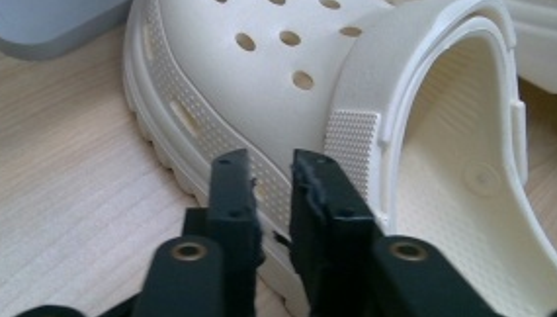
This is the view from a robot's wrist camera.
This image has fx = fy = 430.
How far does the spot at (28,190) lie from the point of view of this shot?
The depth is 6.5 inches.
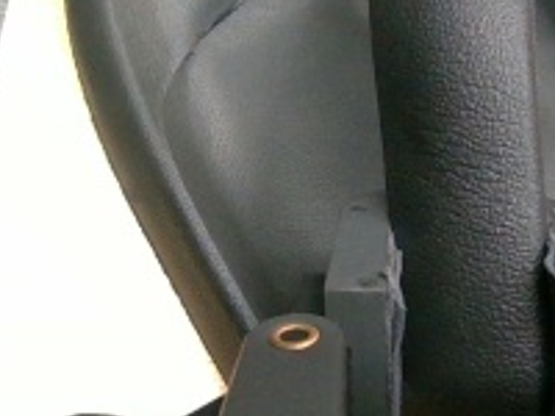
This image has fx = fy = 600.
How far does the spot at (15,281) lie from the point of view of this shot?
The depth is 5.0 inches.
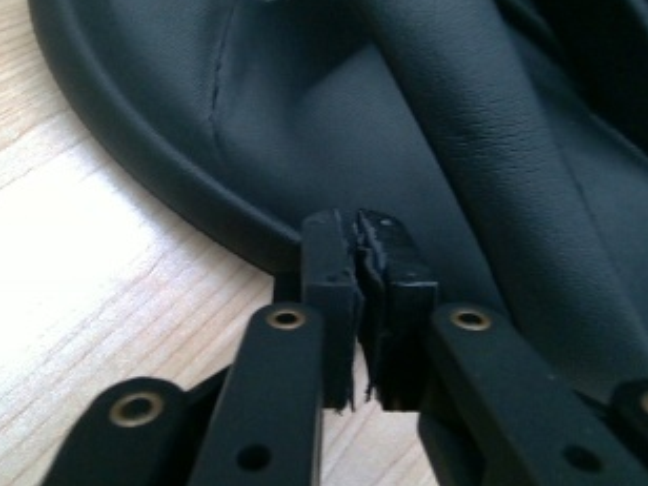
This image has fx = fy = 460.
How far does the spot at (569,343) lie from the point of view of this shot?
The depth is 3.7 inches.
